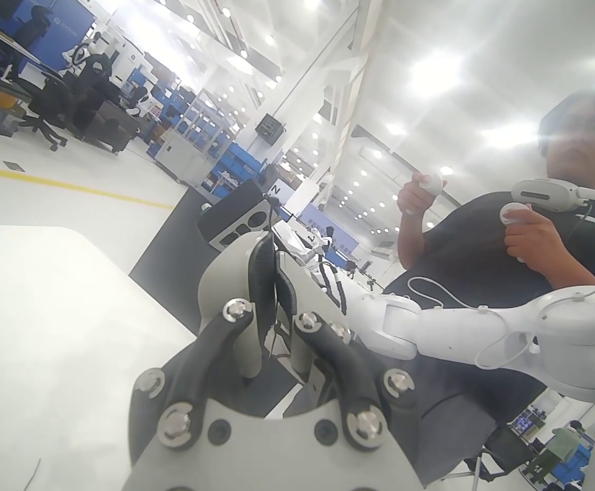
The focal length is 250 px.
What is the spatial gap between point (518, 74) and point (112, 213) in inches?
203.83

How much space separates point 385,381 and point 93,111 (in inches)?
177.10

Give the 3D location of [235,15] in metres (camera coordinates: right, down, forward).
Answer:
(-1.330, -4.991, 5.331)

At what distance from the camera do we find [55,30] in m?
3.448

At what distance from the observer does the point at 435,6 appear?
3.245 m

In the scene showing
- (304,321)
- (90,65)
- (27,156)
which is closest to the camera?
(304,321)

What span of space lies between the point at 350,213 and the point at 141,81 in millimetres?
5463

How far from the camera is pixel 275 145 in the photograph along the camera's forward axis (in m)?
5.617

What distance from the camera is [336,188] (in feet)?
23.379

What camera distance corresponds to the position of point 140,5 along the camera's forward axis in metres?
4.913

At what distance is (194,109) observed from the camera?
5118 mm

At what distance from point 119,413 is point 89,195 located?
273.2 centimetres

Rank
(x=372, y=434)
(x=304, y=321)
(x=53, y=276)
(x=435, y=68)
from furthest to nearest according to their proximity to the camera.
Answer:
(x=435, y=68)
(x=53, y=276)
(x=304, y=321)
(x=372, y=434)

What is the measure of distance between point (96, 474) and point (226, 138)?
582.1 cm

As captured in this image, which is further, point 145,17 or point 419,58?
point 145,17

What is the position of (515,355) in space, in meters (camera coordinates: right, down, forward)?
(0.319, 0.160, 0.364)

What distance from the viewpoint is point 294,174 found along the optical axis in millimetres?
6866

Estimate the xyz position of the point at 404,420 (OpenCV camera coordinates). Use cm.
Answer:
(2.9, 4.7, 6.6)

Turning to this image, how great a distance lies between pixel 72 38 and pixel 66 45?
0.158 metres

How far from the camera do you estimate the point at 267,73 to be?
590.1 centimetres

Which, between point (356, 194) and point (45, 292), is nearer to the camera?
point (45, 292)

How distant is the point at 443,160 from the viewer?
5.439 m

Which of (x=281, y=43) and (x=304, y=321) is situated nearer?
(x=304, y=321)
